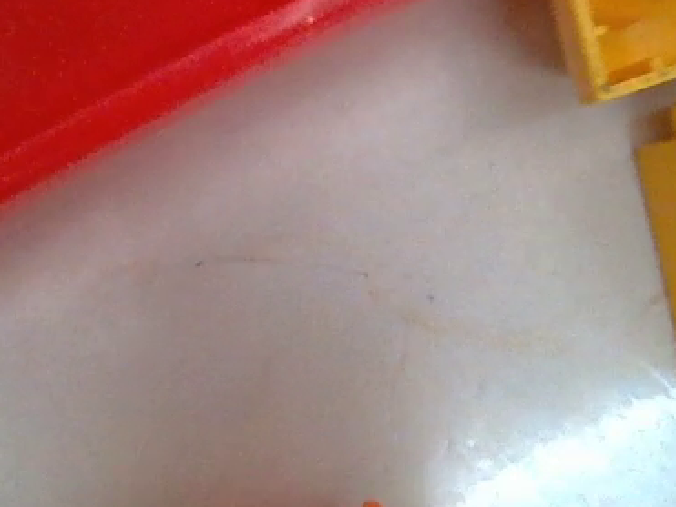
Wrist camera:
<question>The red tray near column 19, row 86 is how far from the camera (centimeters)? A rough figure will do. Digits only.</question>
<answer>6</answer>
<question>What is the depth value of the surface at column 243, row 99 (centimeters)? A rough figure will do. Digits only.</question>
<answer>10</answer>
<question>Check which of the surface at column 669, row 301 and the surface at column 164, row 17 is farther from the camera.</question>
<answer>surface at column 669, row 301</answer>
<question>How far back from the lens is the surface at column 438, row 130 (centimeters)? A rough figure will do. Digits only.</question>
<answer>11</answer>
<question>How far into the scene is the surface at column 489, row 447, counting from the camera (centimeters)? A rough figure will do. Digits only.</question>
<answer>11</answer>
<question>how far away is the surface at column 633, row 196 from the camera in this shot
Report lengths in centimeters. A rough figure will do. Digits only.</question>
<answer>11</answer>
